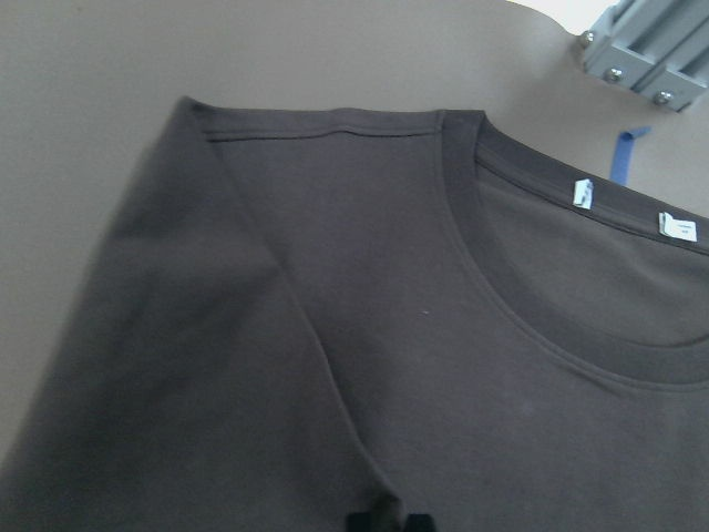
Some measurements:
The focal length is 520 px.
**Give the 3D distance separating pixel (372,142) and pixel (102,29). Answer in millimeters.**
134

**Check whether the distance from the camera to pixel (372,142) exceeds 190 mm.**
Yes.

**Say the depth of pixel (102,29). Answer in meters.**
0.235

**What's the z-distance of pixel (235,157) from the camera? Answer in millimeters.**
227

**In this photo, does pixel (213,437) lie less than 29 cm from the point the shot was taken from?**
Yes.

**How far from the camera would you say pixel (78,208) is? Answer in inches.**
8.0

